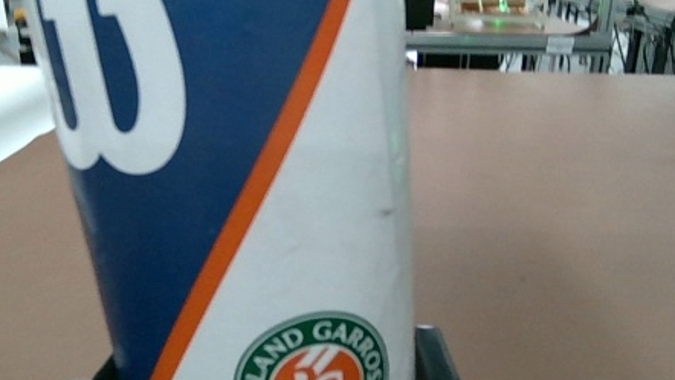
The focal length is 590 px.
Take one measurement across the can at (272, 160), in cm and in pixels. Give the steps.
True span ≈ 6.1 cm
Endpoints: (67, 169), (407, 155)
Span in the image = √((407 − 67)² + (169 − 155)²) = 340 px
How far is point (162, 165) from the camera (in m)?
0.095
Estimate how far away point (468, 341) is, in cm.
38.5
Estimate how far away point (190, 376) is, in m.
0.107
